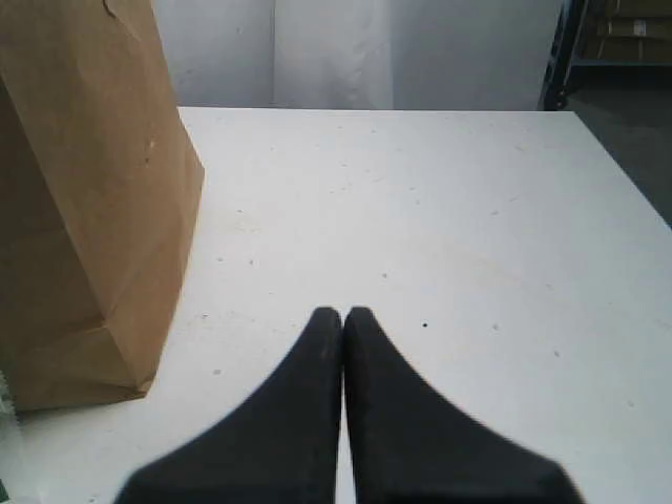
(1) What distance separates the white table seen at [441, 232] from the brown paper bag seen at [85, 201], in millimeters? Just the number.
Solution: 293
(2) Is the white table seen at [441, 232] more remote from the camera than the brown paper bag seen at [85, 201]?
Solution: yes
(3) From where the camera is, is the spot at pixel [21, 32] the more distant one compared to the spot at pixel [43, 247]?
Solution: no
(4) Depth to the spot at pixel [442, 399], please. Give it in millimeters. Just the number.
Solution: 78
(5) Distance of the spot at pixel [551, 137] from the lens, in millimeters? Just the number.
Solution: 615
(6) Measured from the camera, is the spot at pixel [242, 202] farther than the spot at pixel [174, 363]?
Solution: yes
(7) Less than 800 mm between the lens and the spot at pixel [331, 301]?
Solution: yes
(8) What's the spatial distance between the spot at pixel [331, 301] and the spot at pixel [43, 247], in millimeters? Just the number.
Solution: 197
